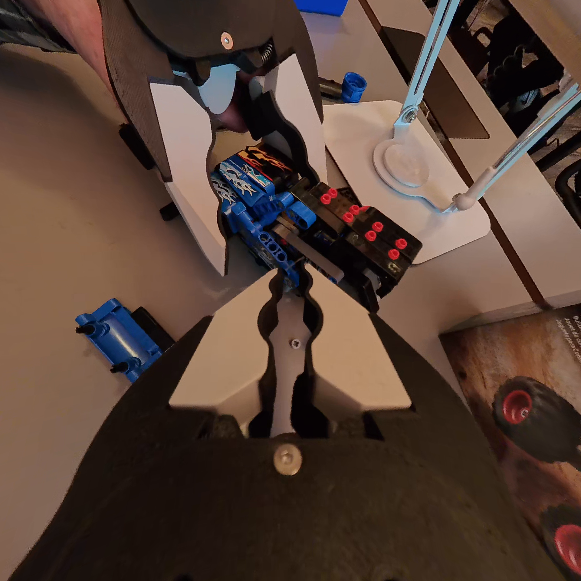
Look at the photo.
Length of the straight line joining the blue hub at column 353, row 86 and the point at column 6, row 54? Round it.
0.35 m

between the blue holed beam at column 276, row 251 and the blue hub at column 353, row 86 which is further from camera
the blue hub

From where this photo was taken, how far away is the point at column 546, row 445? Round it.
0.16 m

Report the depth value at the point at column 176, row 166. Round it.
0.12 m

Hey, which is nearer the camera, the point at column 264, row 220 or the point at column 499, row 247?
the point at column 264, row 220

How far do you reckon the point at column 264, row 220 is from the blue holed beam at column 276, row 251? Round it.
0.02 m

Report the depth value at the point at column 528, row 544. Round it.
0.04 m

